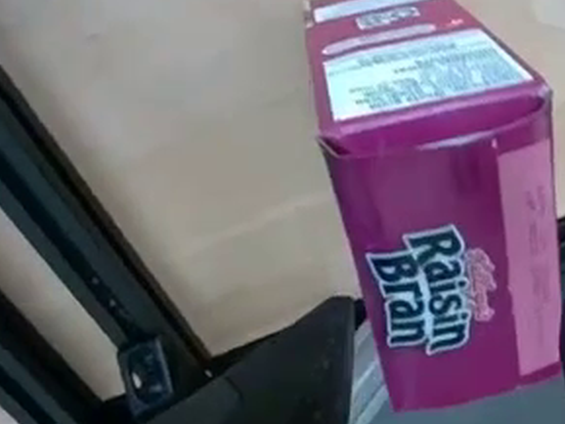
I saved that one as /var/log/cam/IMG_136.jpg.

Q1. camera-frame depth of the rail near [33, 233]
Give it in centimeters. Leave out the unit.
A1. 25.1

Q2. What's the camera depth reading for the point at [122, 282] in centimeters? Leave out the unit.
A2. 26.7

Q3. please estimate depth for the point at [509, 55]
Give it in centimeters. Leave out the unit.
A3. 12.4

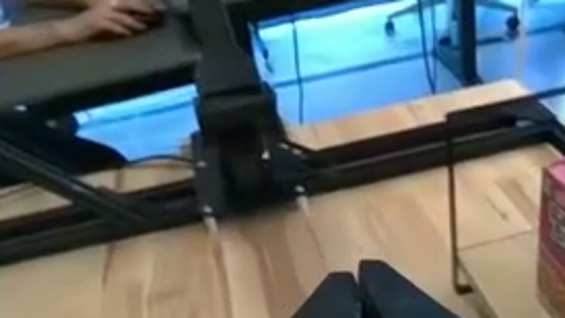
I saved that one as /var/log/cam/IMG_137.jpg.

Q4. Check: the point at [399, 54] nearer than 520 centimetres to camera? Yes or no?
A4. yes

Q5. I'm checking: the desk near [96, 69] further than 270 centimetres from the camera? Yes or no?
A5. no

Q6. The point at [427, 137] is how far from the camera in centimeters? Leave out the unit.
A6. 84.5

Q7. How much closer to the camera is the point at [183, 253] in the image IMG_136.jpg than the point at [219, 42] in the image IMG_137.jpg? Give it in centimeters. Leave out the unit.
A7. 46.3

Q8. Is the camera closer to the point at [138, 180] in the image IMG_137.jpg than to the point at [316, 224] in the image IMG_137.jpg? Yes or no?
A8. no

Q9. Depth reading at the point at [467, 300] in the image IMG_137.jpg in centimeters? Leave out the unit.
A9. 60.1

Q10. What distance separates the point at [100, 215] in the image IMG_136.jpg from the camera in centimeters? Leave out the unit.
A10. 26.0

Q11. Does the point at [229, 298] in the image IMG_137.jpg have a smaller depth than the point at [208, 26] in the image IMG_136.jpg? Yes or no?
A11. no

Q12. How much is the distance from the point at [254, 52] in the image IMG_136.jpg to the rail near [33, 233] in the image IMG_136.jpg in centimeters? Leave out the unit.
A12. 10.4

